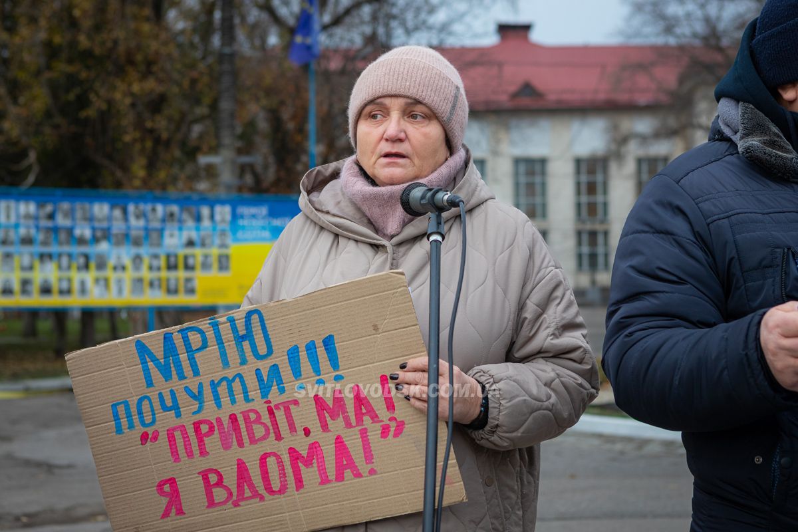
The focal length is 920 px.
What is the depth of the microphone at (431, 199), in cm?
219.1
